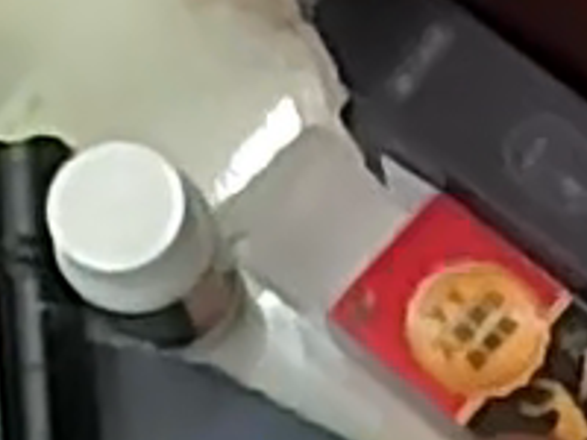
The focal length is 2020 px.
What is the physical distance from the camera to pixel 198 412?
25.25 inches

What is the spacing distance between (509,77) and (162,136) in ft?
0.484

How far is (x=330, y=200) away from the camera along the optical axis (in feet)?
2.104

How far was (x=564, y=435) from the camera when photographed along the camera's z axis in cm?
57.1

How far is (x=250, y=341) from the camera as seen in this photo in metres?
0.644

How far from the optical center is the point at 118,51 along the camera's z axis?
0.695 m

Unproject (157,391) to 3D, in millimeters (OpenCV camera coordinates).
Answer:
(-43, 54, 644)

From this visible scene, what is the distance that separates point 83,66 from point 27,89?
2.0cm

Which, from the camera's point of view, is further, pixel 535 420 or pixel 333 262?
pixel 333 262

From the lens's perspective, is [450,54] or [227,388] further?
[227,388]

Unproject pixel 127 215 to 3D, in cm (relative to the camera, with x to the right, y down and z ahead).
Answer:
(-4.7, -0.1, 58.2)

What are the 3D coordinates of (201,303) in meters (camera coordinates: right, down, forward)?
(-0.029, 0.026, 0.635)

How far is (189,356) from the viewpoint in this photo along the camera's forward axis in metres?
0.647

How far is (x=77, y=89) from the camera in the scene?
69.2 centimetres

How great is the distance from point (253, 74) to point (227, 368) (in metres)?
0.101

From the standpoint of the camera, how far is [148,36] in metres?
0.696

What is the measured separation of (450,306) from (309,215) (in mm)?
71

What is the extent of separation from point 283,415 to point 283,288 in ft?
0.131

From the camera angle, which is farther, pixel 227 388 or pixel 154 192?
pixel 227 388

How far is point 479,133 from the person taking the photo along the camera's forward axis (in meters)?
0.580

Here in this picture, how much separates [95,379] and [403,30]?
0.501 feet
